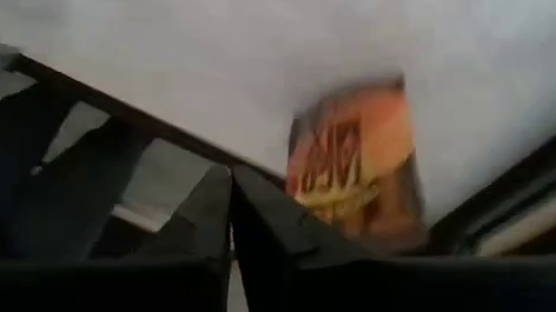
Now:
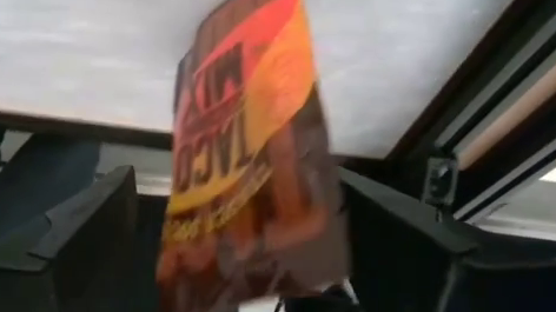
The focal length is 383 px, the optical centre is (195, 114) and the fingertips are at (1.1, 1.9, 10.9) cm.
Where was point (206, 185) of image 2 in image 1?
[327, 193]
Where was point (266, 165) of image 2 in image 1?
[375, 190]
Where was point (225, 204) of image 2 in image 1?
[341, 205]
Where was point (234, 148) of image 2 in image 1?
[351, 176]
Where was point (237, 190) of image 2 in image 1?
[352, 200]
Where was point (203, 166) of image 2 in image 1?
[325, 182]
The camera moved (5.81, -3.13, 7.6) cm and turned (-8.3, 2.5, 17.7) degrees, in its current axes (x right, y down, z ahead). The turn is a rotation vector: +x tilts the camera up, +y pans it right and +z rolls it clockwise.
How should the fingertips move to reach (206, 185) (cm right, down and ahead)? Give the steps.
In image 1: (327, 193)
Lens distortion: small
Corrected for the turn = (327, 193) rotated by (8.3, -2.5, -17.7) degrees = (316, 97)
Disparity in x = 316 - 206 = 110 px
Pixels from centre = 316 - 195 = 121 px
Depth = (focal length * move right - pixels from centre * move ahead) / disparity = (383 * 5.81 - 121 * 7.6) / 110 = (2225.23 - 919.6) / 110 = 1305.63 / 110 = 11.9 cm
Right of the camera = (x - centre x) * depth / focal length = (206 - 195) * 11.9 / 383 = 0.3 cm
Down from the camera = (y - centre y) * depth / focal length = (185 - 114) * 11.9 / 383 = 2.2 cm
Offset = (right, down, depth) - fingertips = (0.3, 2.2, 11.9) - (1.1, 1.9, 10.9) = (-0.8, 0.3, 1.0) cm
Between the fingers? maybe
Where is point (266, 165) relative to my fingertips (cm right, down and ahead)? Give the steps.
In image 1: (375, 190)
Lens distortion: small
Corrected for the turn = (375, 190) rotated by (8.3, -2.5, -17.7) degrees = (360, 80)
Disparity in x = 360 - 266 = 94 px
Pixels from centre = 360 - 195 = 165 px
Depth = (focal length * move right - pixels from centre * move ahead) / disparity = (383 * 5.81 - 165 * 7.6) / 94 = (2225.23 - 1254) / 94 = 971.23 / 94 = 10.3 cm
Right of the camera = (x - centre x) * depth / focal length = (266 - 195) * 10.3 / 383 = 1.9 cm
Down from the camera = (y - centre y) * depth / focal length = (165 - 114) * 10.3 / 383 = 1.4 cm
Offset = (right, down, depth) - fingertips = (1.9, 1.4, 10.3) - (1.1, 1.9, 10.9) = (0.8, -0.5, -0.6) cm
Between the fingers? yes
